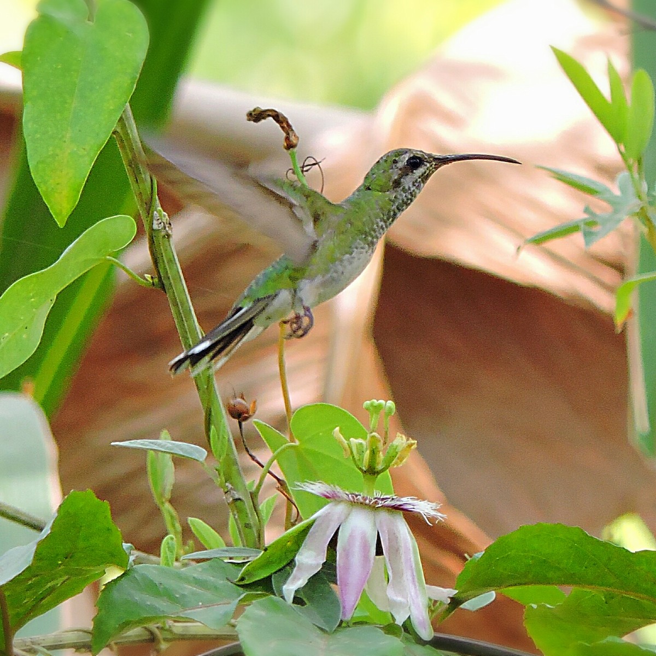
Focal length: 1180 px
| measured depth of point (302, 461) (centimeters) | 28.0 |
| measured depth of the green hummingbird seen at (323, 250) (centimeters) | 33.8 |
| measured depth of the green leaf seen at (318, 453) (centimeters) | 27.8 |
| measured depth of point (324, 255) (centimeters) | 33.8 |
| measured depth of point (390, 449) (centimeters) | 25.5 |
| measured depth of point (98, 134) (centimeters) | 22.0 |
